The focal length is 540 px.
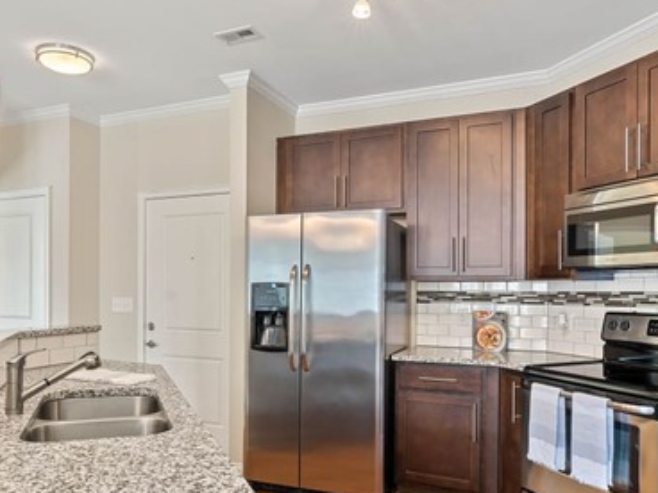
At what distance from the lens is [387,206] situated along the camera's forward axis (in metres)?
3.63

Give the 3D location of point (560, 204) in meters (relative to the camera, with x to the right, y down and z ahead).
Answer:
(1.28, -0.22, 3.09)

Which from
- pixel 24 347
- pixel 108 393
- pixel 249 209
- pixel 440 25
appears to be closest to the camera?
pixel 108 393

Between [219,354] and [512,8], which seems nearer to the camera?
[512,8]

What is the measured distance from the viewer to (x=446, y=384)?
10.1 feet

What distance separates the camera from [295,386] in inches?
127

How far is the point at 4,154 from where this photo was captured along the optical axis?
433 centimetres

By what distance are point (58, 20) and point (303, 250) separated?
176 centimetres

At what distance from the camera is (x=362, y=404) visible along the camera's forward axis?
10.2 feet

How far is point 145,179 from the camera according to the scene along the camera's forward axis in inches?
166

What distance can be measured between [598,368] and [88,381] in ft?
7.89

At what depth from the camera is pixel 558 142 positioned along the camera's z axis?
3.13 metres

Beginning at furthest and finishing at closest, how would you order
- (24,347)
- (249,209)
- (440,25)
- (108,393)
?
(249,209)
(440,25)
(24,347)
(108,393)

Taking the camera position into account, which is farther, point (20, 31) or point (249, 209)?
point (249, 209)

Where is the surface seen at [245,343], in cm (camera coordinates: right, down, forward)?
(-54, 63, 343)

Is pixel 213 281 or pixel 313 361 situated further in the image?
pixel 213 281

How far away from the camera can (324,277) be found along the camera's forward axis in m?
3.21

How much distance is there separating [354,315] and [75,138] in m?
2.63

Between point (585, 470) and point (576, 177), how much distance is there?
4.91 ft

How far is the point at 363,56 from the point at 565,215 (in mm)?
1442

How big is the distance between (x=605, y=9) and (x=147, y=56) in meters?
2.44

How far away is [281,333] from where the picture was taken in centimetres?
328

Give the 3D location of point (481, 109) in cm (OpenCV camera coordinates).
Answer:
(98, -87, 364)
